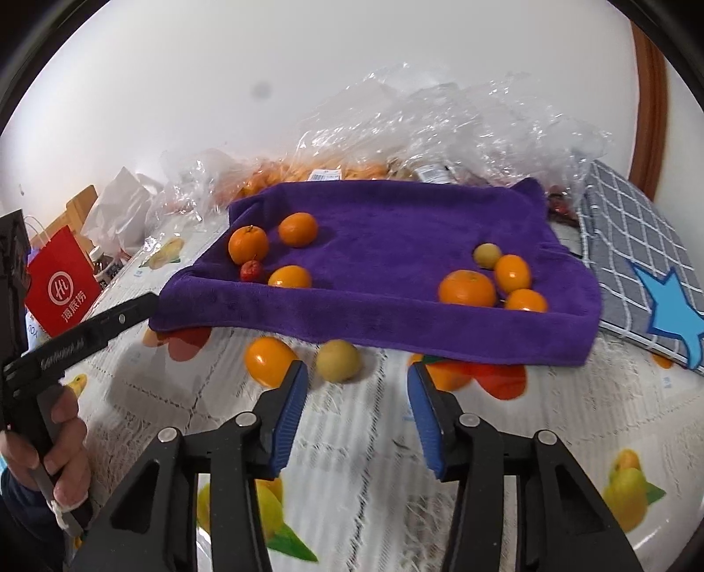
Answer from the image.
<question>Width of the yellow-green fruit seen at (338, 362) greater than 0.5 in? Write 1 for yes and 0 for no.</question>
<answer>1</answer>
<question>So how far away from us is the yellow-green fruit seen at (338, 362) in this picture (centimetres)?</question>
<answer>15.8 cm or so.</answer>
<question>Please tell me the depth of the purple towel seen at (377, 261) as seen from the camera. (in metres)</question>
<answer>Close to 0.249 m.</answer>
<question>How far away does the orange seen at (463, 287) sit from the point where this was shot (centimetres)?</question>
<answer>I'd say 17.7 cm.</answer>
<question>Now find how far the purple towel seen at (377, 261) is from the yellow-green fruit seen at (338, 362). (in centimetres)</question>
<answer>My estimate is 12.1 cm.</answer>
